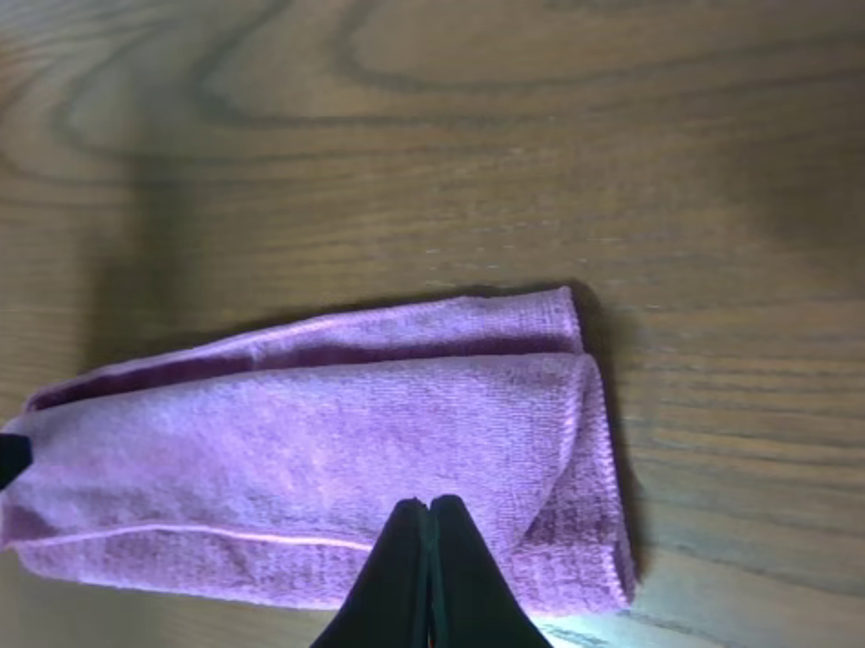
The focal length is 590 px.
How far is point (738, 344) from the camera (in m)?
0.182
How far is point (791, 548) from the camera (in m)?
0.173
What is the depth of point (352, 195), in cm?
25.1
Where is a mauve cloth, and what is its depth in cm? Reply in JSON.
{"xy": [234, 454], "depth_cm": 25.0}
